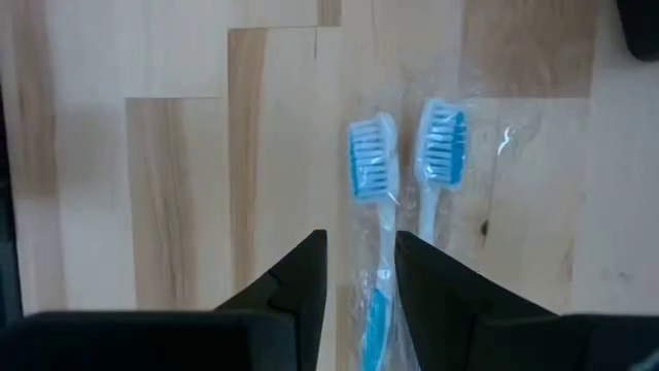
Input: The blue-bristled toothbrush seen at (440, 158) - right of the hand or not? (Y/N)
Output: Y
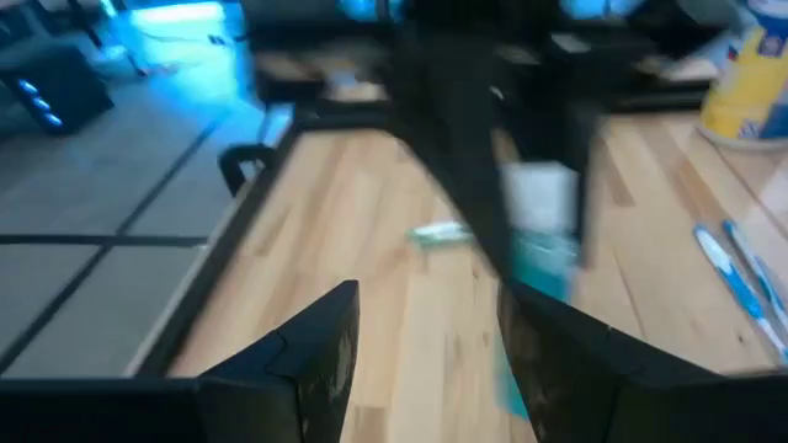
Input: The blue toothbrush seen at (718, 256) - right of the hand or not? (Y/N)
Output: Y
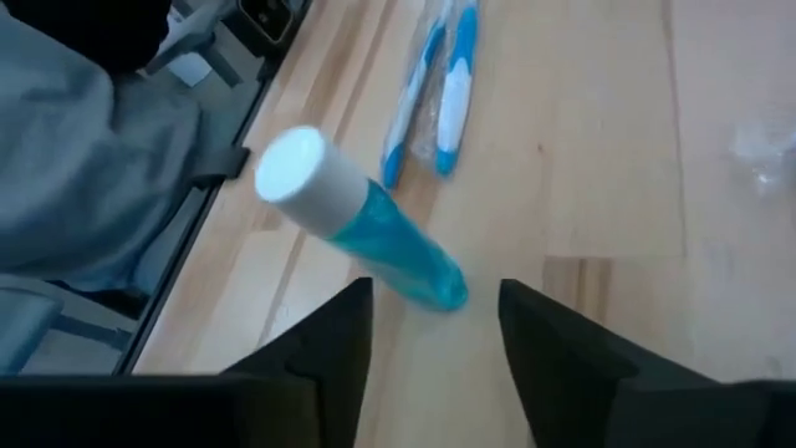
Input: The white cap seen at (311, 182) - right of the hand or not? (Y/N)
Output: N
